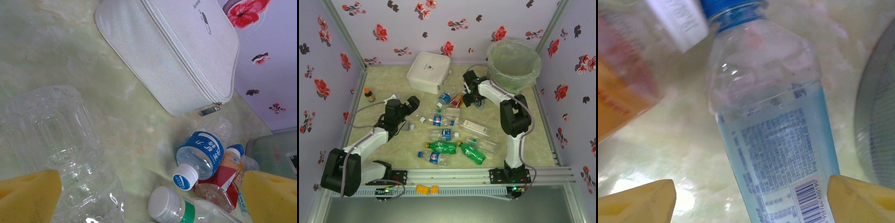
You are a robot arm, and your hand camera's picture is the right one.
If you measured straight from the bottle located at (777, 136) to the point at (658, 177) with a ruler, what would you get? 9.7 centimetres
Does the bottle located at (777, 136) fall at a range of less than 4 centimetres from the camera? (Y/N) N
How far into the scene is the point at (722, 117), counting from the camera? 8.6 centimetres
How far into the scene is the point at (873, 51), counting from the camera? 14.7 centimetres
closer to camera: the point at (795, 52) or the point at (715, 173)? the point at (795, 52)
